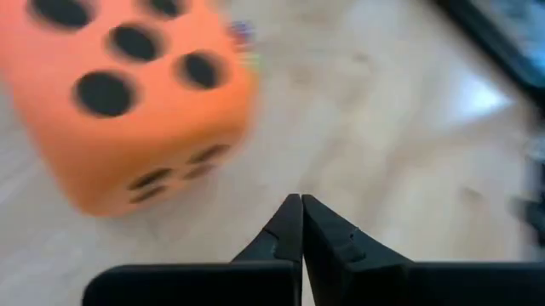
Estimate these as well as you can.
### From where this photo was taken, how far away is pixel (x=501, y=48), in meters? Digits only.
0.404

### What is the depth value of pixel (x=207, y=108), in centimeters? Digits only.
9.1

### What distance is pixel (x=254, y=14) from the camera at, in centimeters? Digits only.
23.6

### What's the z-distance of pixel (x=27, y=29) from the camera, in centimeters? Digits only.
7.6

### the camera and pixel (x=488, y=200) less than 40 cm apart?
yes

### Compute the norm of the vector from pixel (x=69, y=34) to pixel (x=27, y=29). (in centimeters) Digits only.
0.9

